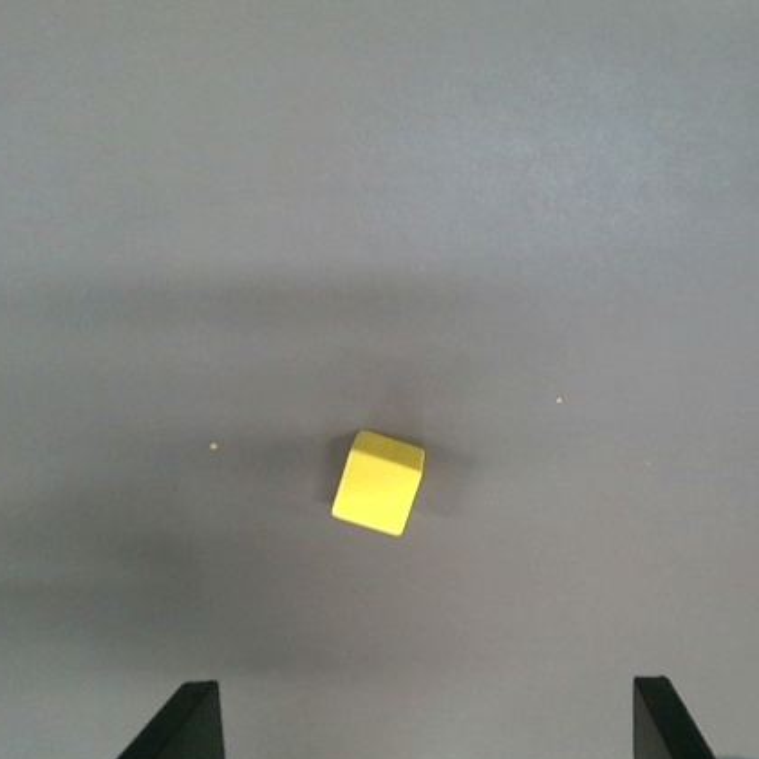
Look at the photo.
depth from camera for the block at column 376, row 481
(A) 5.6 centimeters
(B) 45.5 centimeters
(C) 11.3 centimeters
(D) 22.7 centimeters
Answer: B
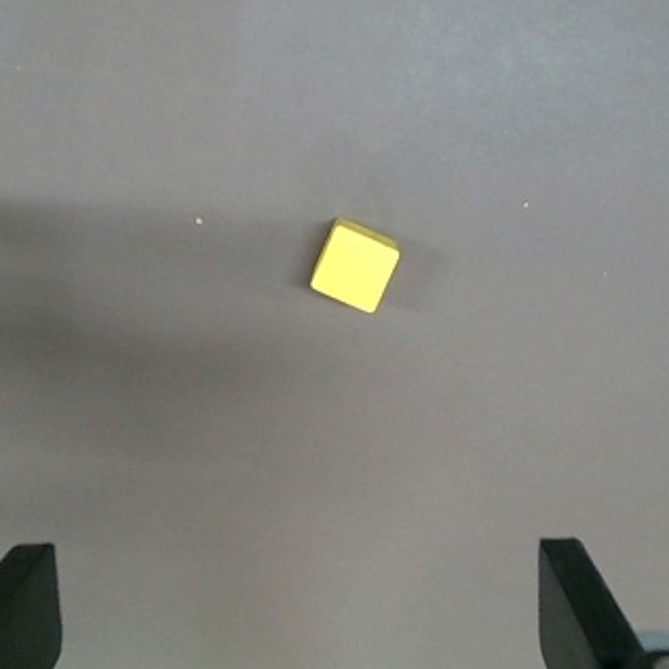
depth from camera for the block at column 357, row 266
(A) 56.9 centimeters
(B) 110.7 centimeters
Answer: A
